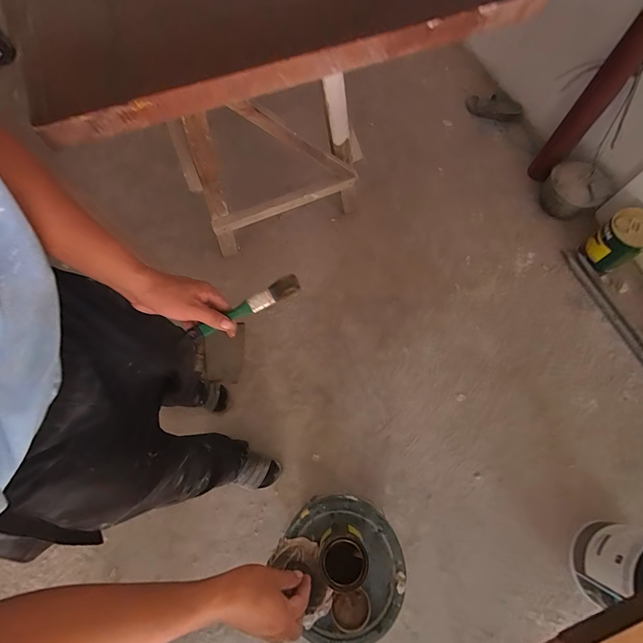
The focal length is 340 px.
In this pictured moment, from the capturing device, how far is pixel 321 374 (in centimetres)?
133.2

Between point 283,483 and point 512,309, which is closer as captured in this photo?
point 283,483

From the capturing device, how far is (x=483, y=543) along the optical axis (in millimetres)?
1136

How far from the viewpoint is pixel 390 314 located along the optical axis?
137.4cm

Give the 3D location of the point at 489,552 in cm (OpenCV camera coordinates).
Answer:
(55.2, 76.2, 112.7)

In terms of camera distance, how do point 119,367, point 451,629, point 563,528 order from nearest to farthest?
1. point 119,367
2. point 451,629
3. point 563,528

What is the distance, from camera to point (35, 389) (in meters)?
0.329

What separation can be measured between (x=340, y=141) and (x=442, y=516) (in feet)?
4.306

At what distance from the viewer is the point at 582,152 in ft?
4.672

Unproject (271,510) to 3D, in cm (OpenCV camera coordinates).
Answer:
(-16.9, 64.1, 116.2)

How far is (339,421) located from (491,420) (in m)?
0.551

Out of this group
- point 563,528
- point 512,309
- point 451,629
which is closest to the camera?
point 451,629

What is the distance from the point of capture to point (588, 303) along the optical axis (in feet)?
4.613

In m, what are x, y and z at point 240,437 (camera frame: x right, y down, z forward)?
(-0.292, 0.418, 1.239)

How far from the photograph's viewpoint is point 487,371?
1.297 m

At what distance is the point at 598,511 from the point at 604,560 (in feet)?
0.741

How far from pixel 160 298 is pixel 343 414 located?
96.8 cm

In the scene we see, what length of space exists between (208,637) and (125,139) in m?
2.015

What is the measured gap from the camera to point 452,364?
1317mm

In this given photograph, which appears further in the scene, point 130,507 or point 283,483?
point 283,483

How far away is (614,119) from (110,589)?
6.415ft

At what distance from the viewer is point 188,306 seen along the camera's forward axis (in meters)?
0.448

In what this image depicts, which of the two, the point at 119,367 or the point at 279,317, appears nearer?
the point at 119,367
